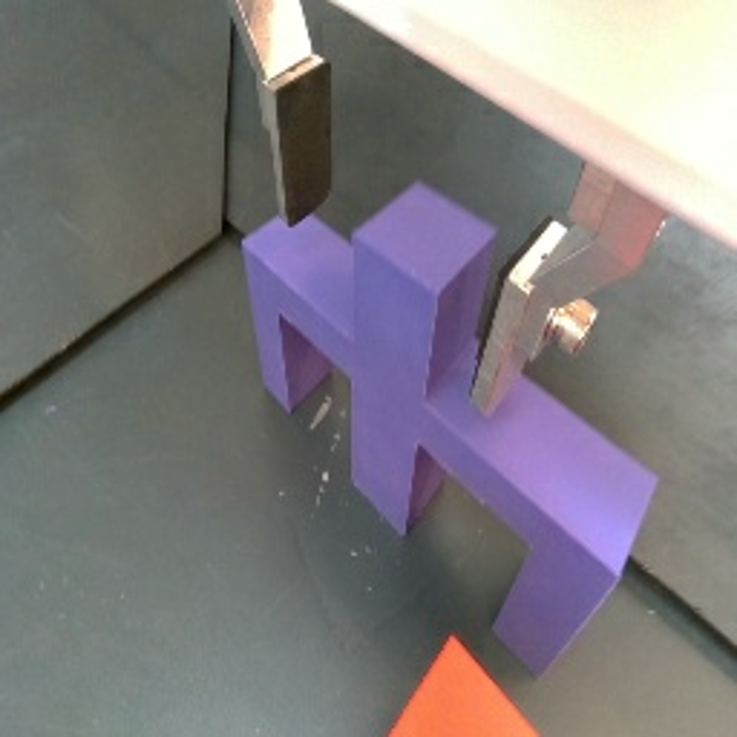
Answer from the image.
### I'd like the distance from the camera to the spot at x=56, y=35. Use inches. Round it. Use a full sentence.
Relative to the camera, the spot at x=56, y=35 sits at a depth of 9 in.

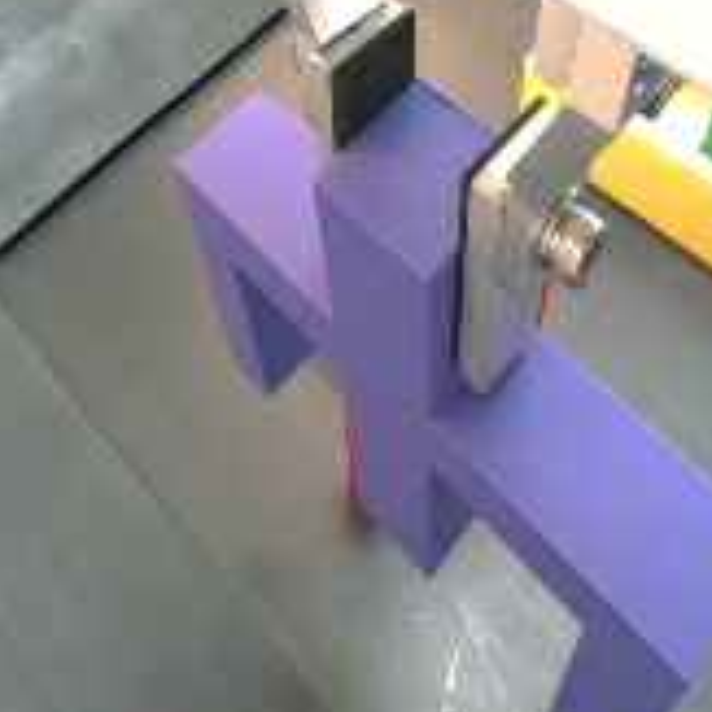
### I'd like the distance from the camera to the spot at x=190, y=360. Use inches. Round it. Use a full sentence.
Relative to the camera, the spot at x=190, y=360 sits at a depth of 19 in.

